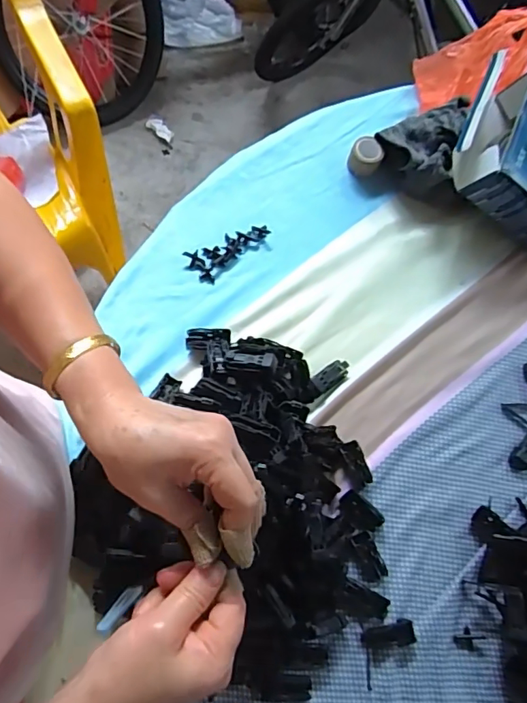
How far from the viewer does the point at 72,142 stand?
1.013 meters

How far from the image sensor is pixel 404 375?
557 millimetres

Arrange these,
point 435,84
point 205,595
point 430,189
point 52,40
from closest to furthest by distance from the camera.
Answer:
1. point 205,595
2. point 430,189
3. point 435,84
4. point 52,40

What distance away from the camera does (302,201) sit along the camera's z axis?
2.060 feet

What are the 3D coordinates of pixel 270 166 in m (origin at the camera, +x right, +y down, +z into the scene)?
(0.006, -0.221, 0.643)

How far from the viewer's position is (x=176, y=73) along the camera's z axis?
72.40 inches

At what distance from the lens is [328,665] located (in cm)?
44.2

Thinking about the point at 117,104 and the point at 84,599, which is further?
the point at 117,104

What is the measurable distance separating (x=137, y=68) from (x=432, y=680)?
5.932ft

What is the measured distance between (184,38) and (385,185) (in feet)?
5.431

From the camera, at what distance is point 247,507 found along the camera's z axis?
259mm

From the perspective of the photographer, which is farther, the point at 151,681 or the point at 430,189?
the point at 430,189

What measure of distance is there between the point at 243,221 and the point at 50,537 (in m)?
0.419

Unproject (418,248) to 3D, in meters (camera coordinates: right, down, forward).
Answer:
(0.177, -0.115, 0.615)

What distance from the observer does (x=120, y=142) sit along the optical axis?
1.754 metres

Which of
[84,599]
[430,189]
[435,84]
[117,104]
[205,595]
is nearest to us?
[205,595]

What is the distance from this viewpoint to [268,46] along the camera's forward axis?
1.727m

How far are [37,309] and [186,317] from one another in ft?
0.845

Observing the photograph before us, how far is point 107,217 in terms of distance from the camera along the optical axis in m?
1.135

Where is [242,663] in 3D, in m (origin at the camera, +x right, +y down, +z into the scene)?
(-0.018, 0.276, 0.409)

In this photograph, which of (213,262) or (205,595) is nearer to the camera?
(205,595)

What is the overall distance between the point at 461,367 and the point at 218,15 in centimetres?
187.0

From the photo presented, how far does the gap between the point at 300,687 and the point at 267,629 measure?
7.1 cm
